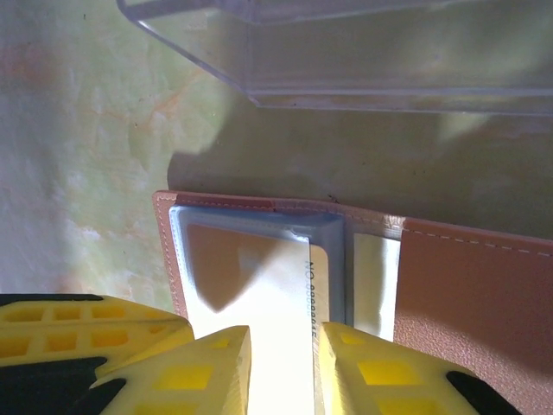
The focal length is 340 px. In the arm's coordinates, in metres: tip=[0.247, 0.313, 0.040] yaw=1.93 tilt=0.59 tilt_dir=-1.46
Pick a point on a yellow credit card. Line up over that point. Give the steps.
Yellow credit card: pixel (268, 299)
Going straight down, the gripper lands at: (303, 320)
Gap right in the picture ≈ -0.013 m
Gap up in the picture ≈ 0.004 m
Picture right, in the arm's axes = (cos(yaw), sin(yaw)) = (cos(1.93), sin(1.93)) = (-0.352, 0.936)
Picture up, in the arm's axes = (-sin(yaw), cos(yaw)) = (-0.936, -0.352)
Move = gap right × picture right + gap up × picture up = -0.013 × (-0.352, 0.936) + 0.004 × (-0.936, -0.352) = (0.001, -0.014) m
Goal = tip + move = (0.247, 0.313) + (0.001, -0.014) = (0.248, 0.299) m
Length of the move = √(0.001² + (-0.014)²) = 0.014 m
Lined up before the move (within 0.02 m)? 0.014 < 0.02, so yes
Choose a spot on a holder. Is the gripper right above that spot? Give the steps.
Holder: pixel (475, 295)
Going straight down, the gripper lands at: (303, 320)
Gap right in the picture ≈ 0.043 m
Gap up in the picture ≈ 0.014 m
Picture right, in the arm's axes = (cos(yaw), sin(yaw)) = (cos(1.93), sin(1.93)) = (-0.352, 0.936)
Picture up, in the arm's axes = (-sin(yaw), cos(yaw)) = (-0.936, -0.352)
Move = gap right × picture right + gap up × picture up = 0.043 × (-0.352, 0.936) + 0.014 × (-0.936, -0.352) = (-0.028, 0.035) m
Goal = tip + move = (0.247, 0.313) + (-0.028, 0.035) = (0.219, 0.348) m
Length of the move = √((-0.028)² + 0.035²) = 0.045 m
Lined up (within 0.02 m)? 0.045 ≥ 0.02, so no
